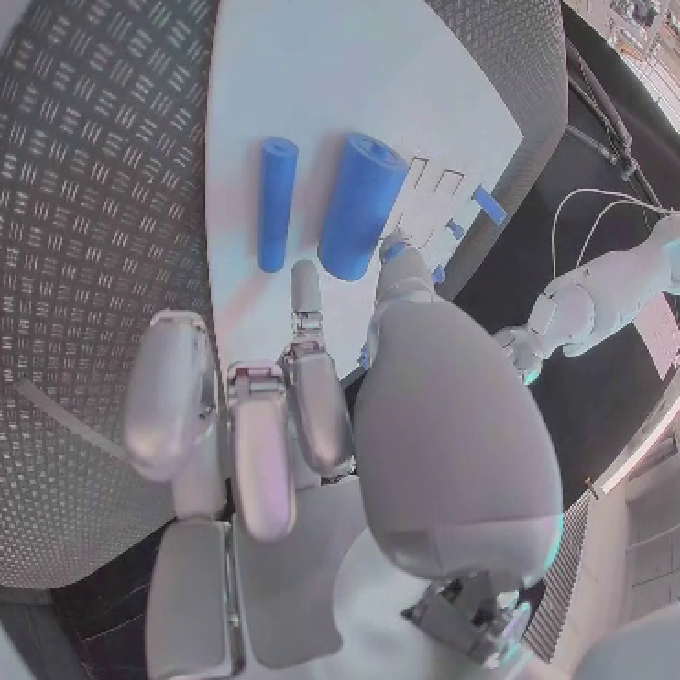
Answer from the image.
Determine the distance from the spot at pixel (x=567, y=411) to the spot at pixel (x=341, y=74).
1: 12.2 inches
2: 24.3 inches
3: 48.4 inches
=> 3
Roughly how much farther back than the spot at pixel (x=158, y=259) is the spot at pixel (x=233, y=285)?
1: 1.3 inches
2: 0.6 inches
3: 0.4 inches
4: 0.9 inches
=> 1
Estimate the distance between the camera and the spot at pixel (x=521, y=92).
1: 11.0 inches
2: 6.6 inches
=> 2
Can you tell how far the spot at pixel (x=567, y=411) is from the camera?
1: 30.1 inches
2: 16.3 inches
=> 1
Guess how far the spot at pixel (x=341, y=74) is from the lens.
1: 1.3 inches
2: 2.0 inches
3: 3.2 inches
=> 3
